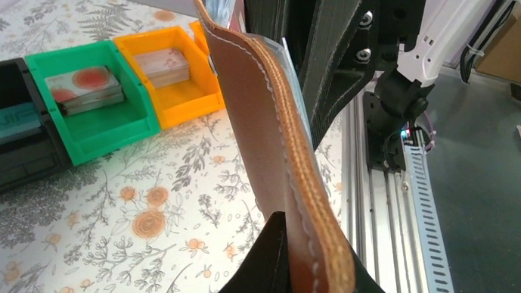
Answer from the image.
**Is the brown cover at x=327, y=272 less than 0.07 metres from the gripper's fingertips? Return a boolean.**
True

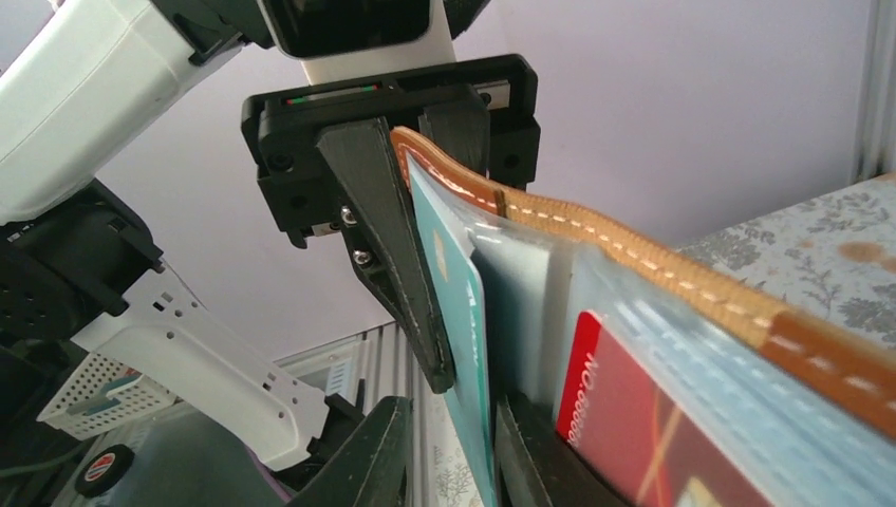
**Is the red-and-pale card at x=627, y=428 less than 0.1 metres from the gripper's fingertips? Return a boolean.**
True

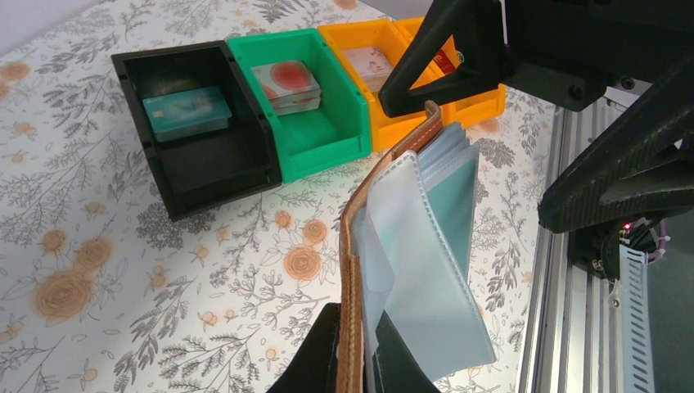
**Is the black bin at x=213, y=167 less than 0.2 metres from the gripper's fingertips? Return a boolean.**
False

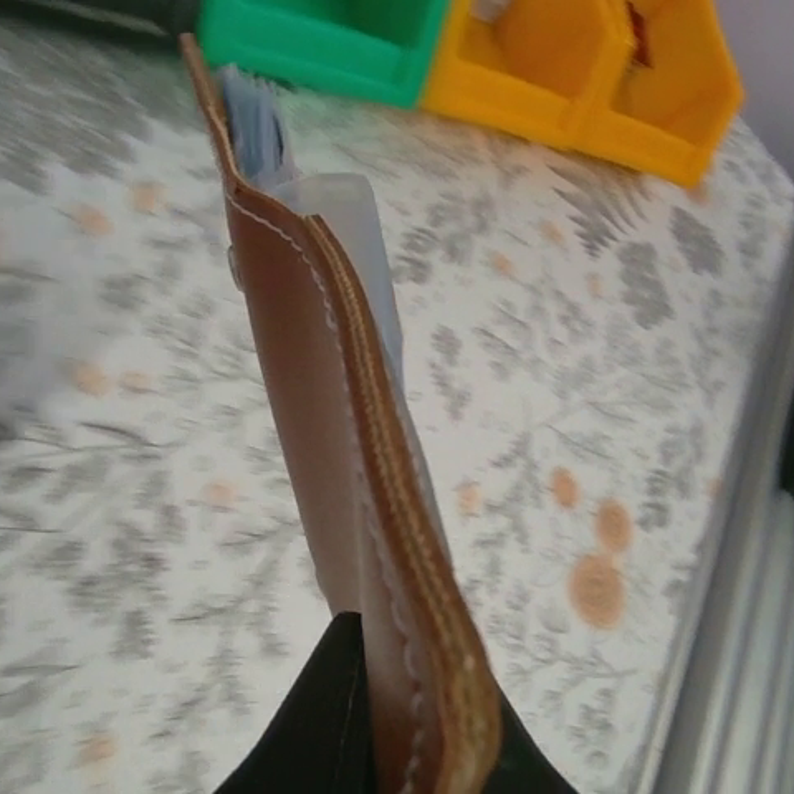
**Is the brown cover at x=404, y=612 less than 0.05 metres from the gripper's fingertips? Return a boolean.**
True

